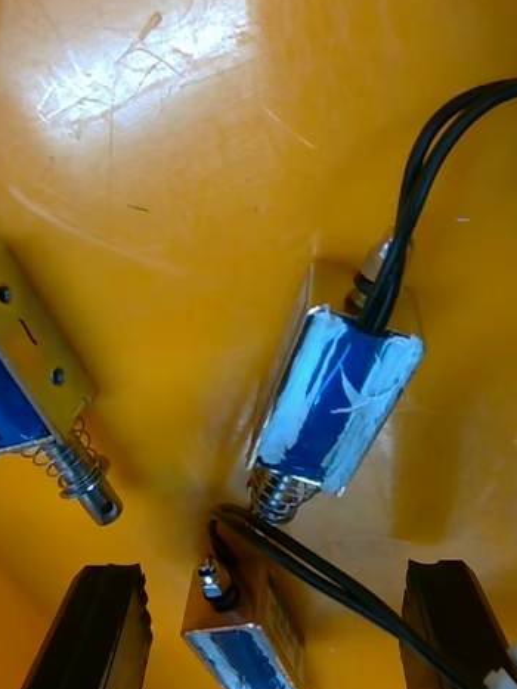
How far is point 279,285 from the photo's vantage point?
0.283 feet

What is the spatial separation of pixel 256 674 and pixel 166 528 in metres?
0.033

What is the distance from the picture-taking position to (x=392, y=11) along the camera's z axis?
0.065 m

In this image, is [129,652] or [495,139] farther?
[129,652]

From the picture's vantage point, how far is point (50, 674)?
84mm

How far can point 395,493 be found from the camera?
0.106 metres

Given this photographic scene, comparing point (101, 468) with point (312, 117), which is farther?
point (101, 468)

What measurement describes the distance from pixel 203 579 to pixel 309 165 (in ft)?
0.250

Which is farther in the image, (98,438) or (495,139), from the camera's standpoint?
(98,438)

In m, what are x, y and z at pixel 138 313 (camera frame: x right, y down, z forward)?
(-0.019, -0.005, 0.092)

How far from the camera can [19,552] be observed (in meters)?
0.130

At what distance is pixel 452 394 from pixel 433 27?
0.177ft

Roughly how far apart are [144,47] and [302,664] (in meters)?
0.121

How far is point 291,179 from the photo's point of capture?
0.077 metres

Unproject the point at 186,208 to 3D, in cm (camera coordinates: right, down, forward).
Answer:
(-1.0, -1.9, 8.2)

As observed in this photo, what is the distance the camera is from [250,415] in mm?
100

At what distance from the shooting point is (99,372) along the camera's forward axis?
0.100 m

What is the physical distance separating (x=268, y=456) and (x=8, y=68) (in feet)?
0.210

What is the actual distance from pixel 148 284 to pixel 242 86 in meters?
0.033

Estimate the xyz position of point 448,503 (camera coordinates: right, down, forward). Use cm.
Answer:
(3.4, 2.9, 10.5)

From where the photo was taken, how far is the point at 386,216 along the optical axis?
78 millimetres
